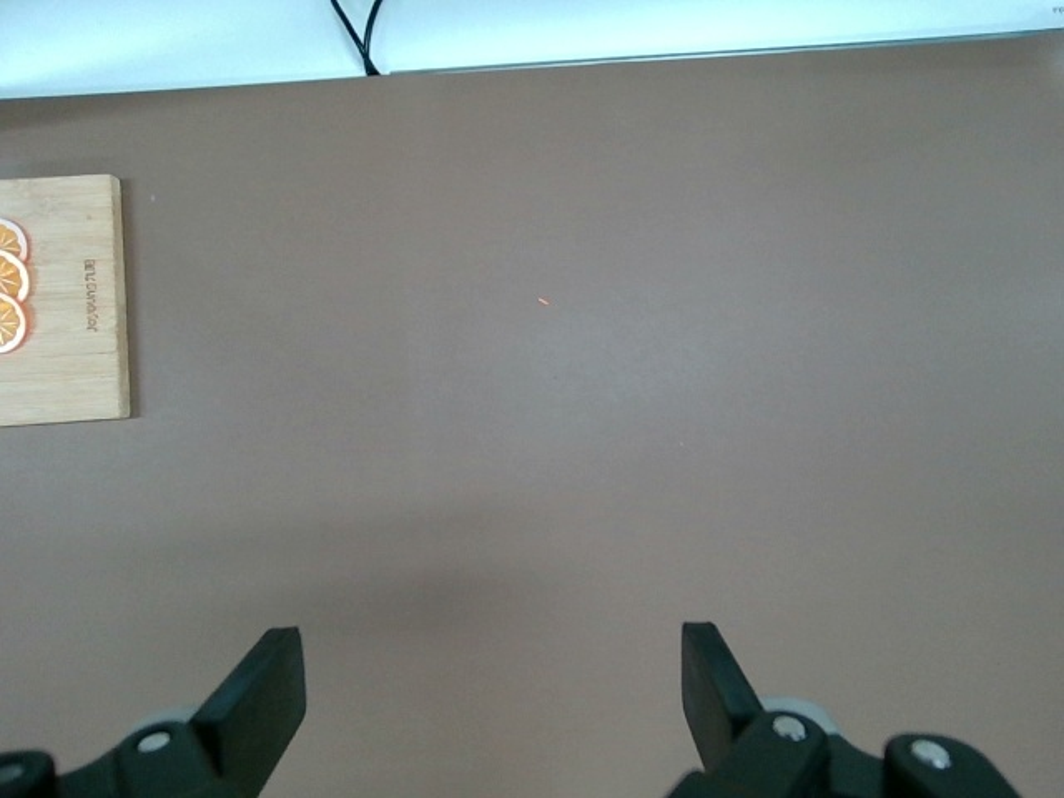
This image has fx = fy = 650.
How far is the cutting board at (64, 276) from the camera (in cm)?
62.9
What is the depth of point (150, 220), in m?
0.635
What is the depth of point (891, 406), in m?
0.636
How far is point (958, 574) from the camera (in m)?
0.632
